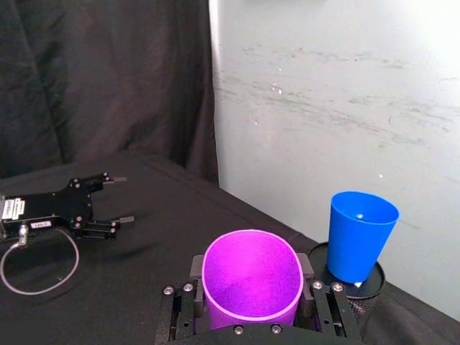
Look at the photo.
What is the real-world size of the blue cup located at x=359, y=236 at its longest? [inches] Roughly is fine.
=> 4 in.
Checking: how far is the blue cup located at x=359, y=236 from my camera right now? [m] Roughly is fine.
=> 0.26 m.
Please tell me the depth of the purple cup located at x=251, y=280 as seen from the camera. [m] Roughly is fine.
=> 0.17 m.
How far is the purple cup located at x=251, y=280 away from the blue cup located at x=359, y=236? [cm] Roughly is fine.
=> 14 cm.
